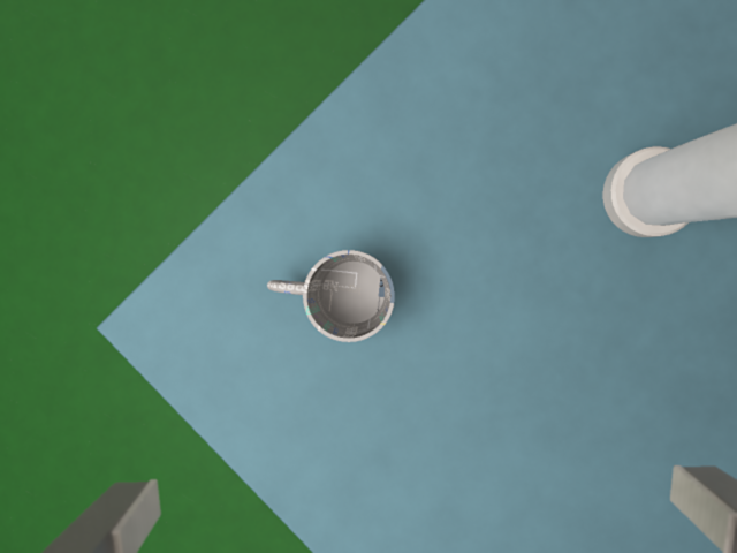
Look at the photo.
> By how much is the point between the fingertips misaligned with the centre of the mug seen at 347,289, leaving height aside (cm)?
4.3 centimetres.
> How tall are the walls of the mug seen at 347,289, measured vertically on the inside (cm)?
7.2 centimetres.
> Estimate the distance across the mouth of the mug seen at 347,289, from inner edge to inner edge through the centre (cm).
7.6 centimetres.
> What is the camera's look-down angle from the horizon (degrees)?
88 deg.
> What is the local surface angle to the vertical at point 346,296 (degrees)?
90 deg.
